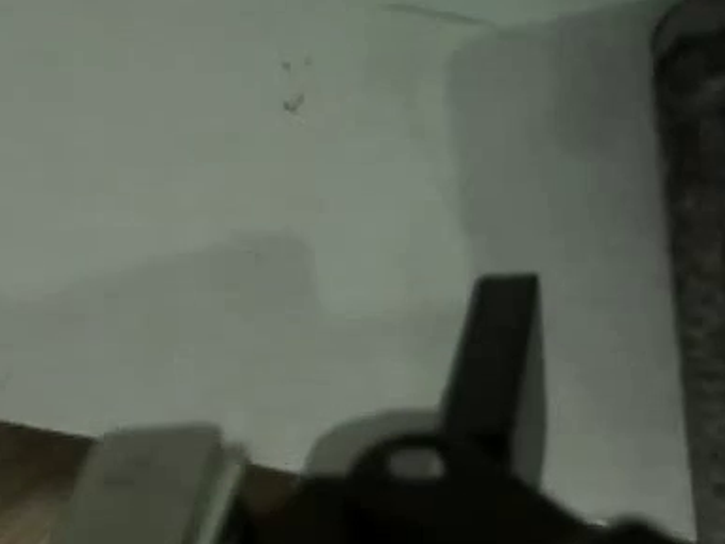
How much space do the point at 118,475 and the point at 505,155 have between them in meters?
0.089

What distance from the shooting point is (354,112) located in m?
0.193

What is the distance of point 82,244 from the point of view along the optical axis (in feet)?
0.693

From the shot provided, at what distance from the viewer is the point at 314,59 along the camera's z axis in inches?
7.56

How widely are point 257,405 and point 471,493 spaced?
0.333 feet

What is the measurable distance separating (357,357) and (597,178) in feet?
0.144

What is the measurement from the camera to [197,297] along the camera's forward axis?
0.208 meters

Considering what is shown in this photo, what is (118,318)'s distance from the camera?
213 millimetres

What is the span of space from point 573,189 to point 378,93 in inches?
1.16

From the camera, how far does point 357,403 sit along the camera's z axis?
0.205m

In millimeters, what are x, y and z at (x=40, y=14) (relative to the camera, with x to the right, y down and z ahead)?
(-43, -36, 203)

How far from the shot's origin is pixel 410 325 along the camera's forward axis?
19.9 cm

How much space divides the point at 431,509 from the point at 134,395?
112 millimetres

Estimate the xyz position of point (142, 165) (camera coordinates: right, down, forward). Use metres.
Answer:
(-0.030, -0.015, 0.204)

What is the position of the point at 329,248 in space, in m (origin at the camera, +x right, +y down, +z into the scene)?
(-0.004, -0.003, 0.199)

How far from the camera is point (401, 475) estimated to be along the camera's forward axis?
11.4 cm

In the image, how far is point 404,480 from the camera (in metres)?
0.114

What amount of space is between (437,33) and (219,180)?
0.038m
